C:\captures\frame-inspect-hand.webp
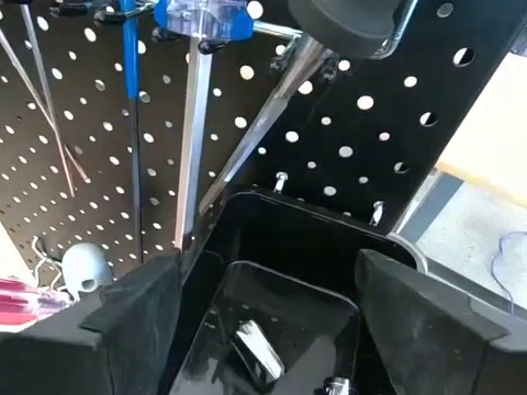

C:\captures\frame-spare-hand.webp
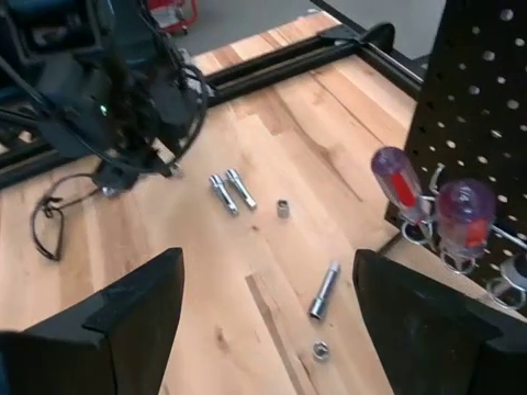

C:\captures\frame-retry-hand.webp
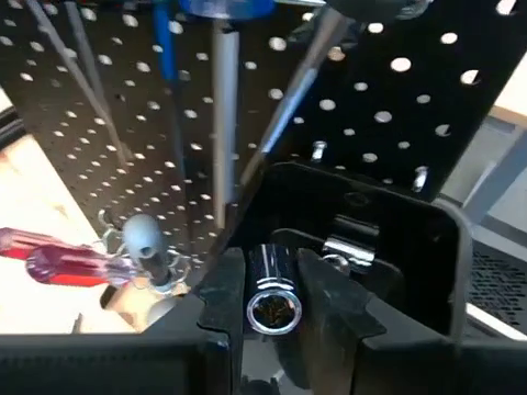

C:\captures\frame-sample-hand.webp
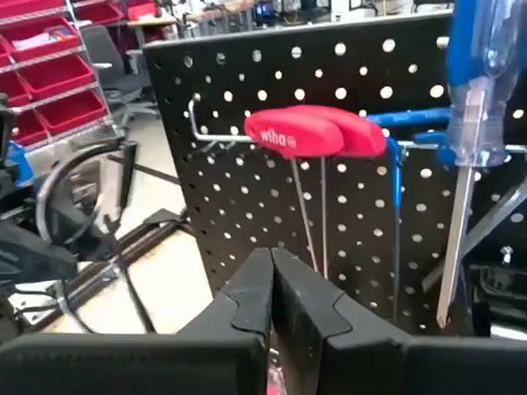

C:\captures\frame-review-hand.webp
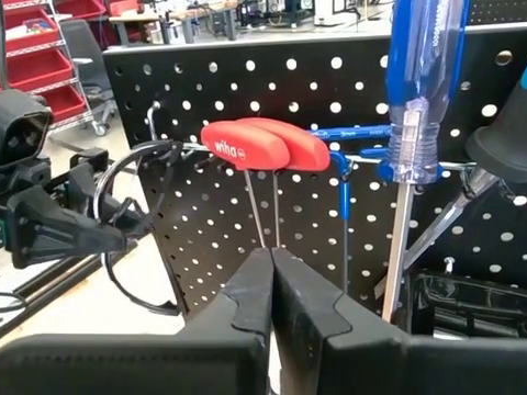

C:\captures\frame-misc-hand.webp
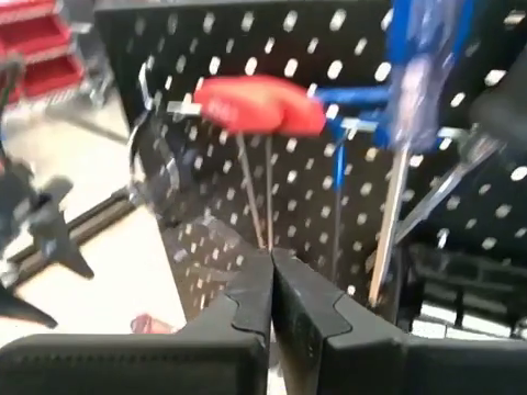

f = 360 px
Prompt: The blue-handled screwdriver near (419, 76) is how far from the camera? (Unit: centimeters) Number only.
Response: 16.2

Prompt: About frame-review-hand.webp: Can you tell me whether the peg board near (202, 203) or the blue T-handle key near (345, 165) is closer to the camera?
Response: blue T-handle key

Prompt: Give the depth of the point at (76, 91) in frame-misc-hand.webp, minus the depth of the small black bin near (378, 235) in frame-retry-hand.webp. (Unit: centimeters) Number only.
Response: 315.6

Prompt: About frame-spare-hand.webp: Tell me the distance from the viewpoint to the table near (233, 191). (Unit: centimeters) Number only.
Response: 50.1

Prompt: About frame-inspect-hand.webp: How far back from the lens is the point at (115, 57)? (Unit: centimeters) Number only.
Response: 16.1

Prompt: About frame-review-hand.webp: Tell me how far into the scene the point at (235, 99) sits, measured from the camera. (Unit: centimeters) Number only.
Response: 22.8

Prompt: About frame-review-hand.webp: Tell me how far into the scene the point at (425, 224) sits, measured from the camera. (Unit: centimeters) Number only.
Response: 23.2

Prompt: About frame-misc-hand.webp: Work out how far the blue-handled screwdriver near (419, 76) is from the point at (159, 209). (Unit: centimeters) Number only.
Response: 24.2

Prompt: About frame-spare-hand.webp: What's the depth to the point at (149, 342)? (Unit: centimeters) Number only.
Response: 7.3

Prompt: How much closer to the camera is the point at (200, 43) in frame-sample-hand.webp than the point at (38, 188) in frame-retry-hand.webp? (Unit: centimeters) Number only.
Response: 31.1

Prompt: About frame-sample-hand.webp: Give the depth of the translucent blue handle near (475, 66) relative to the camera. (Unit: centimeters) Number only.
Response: 15.7

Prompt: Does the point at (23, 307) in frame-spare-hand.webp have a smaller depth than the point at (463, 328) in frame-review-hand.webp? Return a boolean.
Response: False

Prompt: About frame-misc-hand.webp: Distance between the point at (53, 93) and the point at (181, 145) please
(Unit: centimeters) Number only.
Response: 368.7

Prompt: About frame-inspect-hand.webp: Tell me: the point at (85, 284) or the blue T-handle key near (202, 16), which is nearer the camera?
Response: blue T-handle key near (202, 16)

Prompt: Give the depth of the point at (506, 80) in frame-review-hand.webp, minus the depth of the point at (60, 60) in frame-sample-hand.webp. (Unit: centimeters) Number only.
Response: -297.8

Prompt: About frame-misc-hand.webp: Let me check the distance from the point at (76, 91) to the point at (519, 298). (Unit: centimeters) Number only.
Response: 387.5

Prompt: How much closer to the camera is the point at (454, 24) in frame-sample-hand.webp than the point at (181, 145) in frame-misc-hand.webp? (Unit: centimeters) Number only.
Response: 11.3

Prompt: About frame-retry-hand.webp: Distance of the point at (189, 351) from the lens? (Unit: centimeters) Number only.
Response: 3.3

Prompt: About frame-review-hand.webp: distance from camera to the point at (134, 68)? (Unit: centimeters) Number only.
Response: 24.0

